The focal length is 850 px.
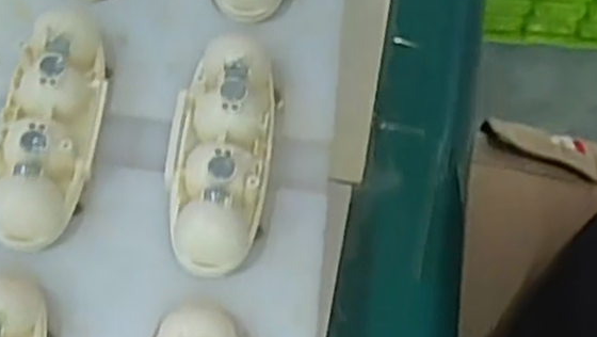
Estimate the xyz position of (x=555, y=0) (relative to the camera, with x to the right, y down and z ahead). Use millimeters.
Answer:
(352, -231, 1211)

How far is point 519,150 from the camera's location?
1.369 ft

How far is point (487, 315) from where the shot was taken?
40.9 cm

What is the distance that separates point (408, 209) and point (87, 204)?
90mm

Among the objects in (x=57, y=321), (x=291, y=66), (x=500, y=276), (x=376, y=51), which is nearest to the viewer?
(x=57, y=321)

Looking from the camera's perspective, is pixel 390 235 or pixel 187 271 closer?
pixel 187 271

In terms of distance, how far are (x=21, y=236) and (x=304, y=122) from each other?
8.0 cm

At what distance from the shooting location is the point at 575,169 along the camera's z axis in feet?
1.372

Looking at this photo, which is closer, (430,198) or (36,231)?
(36,231)

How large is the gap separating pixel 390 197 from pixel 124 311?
0.276ft

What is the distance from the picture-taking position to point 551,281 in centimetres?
37.4

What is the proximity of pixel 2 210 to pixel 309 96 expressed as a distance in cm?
8.7

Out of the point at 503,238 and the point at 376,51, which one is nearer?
the point at 376,51

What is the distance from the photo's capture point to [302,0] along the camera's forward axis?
242 mm

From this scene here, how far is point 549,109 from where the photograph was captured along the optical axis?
126.5cm

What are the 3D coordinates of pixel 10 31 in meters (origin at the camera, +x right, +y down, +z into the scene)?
(-0.077, -0.037, 0.223)

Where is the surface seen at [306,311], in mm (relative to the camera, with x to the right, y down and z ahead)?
(2, 35, 206)

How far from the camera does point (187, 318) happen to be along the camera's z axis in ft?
0.628

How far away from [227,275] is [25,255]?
0.164ft

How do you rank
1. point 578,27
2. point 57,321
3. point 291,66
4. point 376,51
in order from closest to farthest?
point 57,321 → point 291,66 → point 376,51 → point 578,27

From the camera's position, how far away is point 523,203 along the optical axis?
0.413 metres

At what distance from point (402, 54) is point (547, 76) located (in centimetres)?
107.3

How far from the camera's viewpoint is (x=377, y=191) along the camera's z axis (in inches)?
9.59
